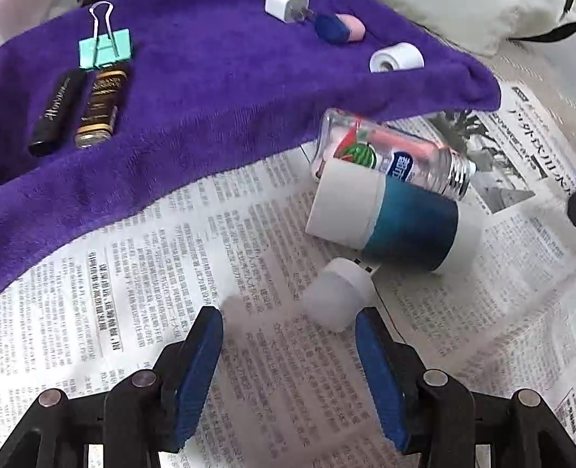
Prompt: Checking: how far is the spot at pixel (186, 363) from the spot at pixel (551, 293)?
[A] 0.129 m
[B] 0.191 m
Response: B

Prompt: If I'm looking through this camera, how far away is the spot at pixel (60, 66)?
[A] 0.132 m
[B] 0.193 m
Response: B

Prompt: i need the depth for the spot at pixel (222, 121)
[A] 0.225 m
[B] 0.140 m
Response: B

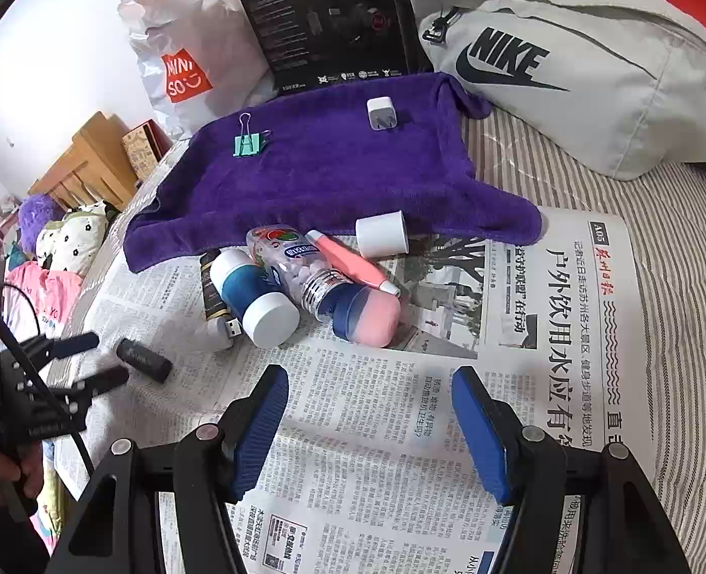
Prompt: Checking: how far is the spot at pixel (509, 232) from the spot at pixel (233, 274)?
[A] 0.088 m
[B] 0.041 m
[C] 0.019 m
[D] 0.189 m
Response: D

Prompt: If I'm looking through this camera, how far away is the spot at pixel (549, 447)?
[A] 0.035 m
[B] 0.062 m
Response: B

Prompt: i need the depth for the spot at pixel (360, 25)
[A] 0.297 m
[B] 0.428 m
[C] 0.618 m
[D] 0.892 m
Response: A

